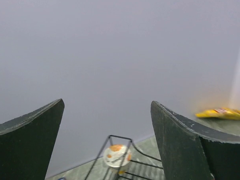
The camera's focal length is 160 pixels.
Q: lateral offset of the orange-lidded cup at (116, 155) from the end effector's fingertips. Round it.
Roughly 2 cm right.

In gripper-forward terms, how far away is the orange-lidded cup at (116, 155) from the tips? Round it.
Around 7 cm to go.

